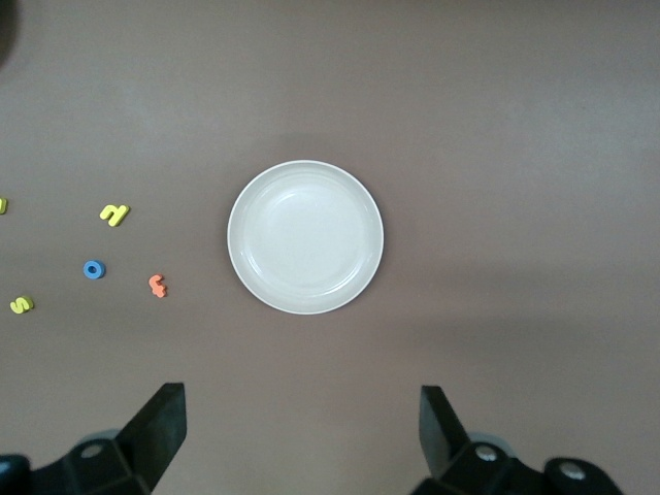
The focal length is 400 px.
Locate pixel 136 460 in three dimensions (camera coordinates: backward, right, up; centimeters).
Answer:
(-11.4, -5.6, -6.1)

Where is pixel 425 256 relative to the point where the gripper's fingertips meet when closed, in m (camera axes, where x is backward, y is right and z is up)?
(-0.371, 0.135, 0.050)

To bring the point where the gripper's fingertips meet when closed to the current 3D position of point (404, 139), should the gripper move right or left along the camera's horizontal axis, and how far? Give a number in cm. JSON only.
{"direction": "right", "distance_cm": 10.3}

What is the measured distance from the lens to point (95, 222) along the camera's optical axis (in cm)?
53.4

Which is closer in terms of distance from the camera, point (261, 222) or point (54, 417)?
point (261, 222)

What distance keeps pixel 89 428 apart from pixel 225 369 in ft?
0.755

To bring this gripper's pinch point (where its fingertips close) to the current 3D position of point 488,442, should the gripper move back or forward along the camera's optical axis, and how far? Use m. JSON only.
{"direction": "back", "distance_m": 0.055}

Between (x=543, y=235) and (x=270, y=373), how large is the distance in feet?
1.376

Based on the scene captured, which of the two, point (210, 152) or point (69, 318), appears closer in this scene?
point (210, 152)

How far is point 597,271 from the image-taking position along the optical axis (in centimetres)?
53.5

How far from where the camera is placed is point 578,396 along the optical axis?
56.5 centimetres

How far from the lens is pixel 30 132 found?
1.690 feet

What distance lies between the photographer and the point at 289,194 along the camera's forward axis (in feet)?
1.696

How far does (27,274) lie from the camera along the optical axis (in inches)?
21.57

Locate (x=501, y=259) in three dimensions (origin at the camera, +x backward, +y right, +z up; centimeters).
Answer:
(-53.4, 22.7, -1.4)

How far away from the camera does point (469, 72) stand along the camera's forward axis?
0.495m

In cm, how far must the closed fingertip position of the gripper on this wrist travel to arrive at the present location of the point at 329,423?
45.8

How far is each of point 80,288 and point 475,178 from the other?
1.824ft

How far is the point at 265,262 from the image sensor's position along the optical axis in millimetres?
532

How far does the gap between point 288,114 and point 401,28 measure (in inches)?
6.88

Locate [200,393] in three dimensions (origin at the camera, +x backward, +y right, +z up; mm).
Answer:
(-574, -191, -209)

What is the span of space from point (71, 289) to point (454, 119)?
1.852 feet

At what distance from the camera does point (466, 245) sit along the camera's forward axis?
1.744 feet

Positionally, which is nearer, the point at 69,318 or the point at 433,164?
the point at 433,164

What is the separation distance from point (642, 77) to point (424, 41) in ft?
0.906
